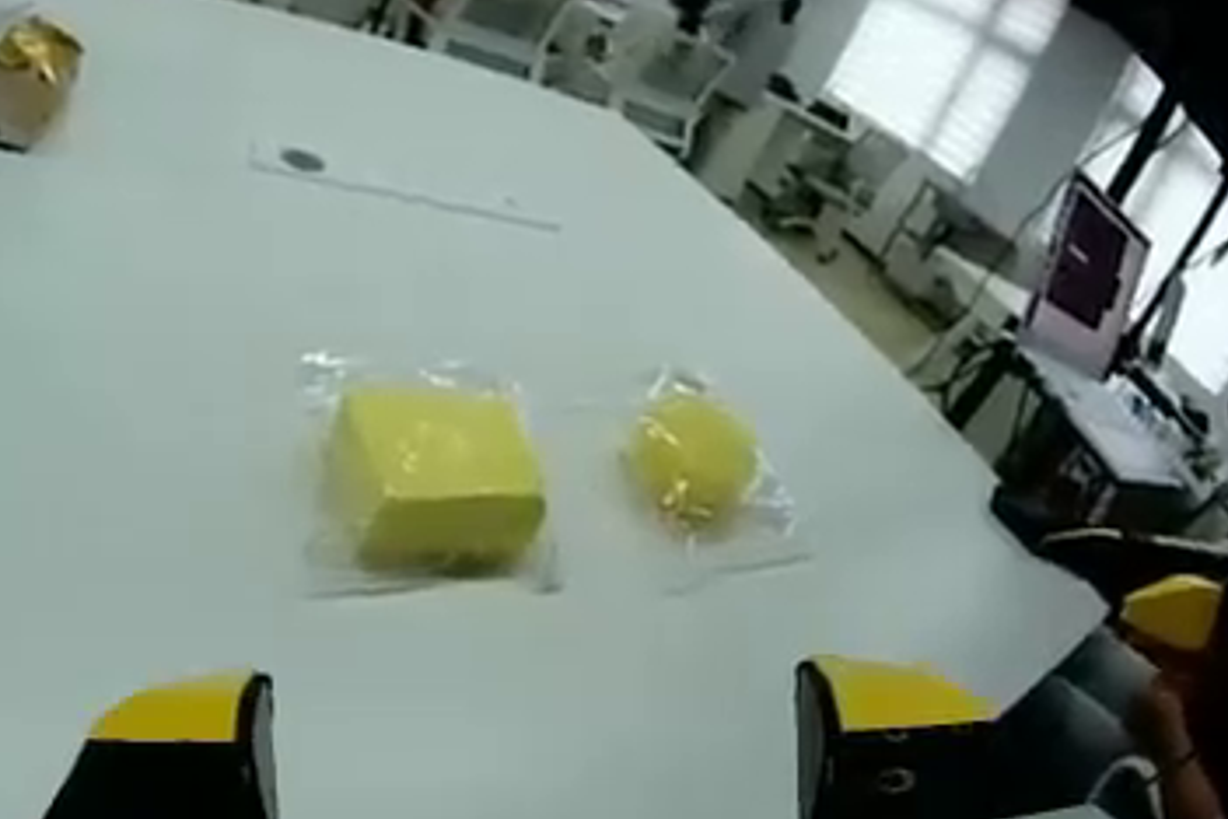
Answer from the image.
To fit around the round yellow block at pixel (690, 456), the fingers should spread 8cm.
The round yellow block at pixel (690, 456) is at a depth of 42cm.
